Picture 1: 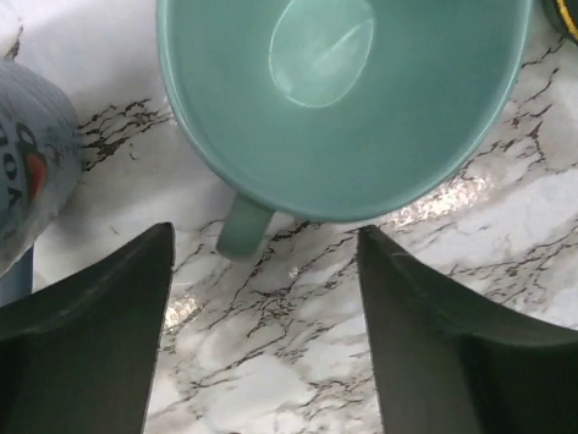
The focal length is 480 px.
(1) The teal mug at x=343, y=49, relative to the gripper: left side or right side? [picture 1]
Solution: Right
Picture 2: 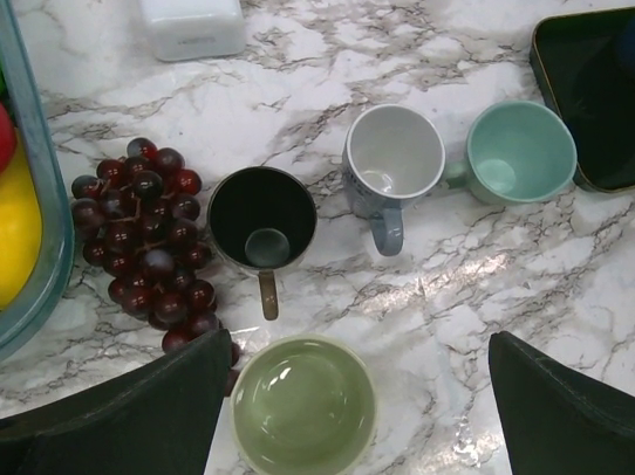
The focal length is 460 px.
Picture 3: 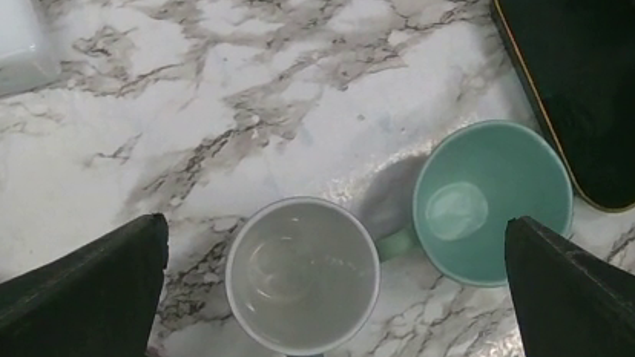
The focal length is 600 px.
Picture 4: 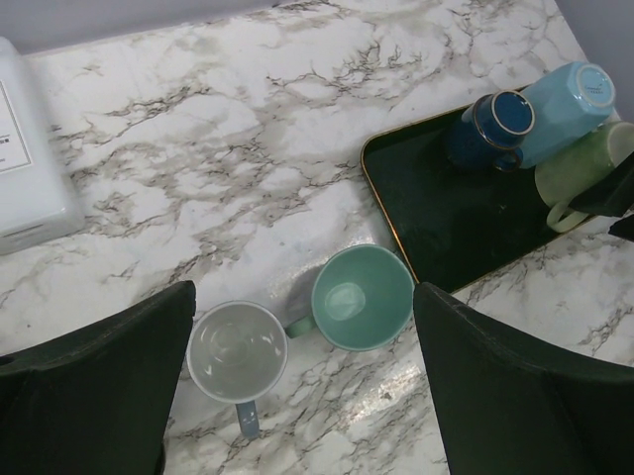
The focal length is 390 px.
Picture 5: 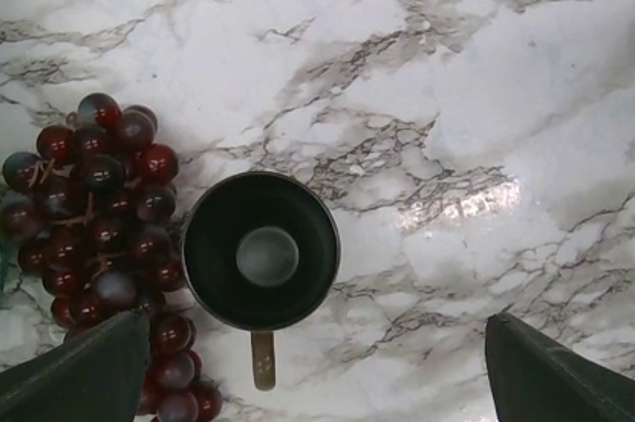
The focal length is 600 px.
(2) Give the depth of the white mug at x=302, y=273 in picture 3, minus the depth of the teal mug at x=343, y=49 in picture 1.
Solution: 16.1 centimeters
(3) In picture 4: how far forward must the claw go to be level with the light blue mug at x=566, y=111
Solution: ~26.0 centimeters
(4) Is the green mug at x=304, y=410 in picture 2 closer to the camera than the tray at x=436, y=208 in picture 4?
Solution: Yes
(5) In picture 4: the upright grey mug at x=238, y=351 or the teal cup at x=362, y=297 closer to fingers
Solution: The upright grey mug
